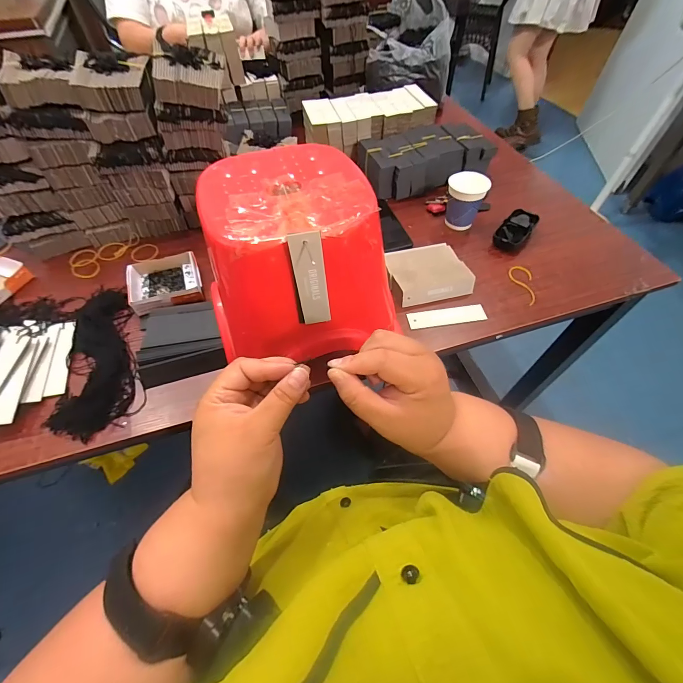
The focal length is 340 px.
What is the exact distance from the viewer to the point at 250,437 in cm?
23.9

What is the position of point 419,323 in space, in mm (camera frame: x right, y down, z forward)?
(126, -30, 562)

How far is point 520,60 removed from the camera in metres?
1.913

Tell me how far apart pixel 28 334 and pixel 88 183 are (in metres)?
0.284

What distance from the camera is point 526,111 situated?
2126 mm

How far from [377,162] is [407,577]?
0.722 m

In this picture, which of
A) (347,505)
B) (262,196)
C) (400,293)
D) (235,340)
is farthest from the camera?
(400,293)

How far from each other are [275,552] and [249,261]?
0.281 m

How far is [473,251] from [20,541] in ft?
4.691

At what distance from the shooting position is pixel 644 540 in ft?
0.792

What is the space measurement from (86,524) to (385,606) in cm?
125.1

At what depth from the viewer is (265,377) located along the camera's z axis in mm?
267

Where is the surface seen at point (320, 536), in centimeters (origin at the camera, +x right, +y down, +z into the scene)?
(-1.9, 17.4, 30.8)

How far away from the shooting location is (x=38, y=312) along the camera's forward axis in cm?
57.9

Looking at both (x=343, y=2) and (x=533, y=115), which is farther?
(x=533, y=115)

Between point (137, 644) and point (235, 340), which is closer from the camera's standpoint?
point (137, 644)

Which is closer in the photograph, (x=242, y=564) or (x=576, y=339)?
(x=242, y=564)

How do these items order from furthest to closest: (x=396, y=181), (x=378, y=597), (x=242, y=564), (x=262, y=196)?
(x=396, y=181) > (x=262, y=196) > (x=242, y=564) > (x=378, y=597)

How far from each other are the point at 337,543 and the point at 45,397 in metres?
0.460

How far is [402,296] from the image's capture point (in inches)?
22.51

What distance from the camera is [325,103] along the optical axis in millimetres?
818

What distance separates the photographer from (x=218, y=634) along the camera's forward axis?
0.751ft

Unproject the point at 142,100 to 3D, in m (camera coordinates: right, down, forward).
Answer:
(-0.305, -0.370, 0.528)
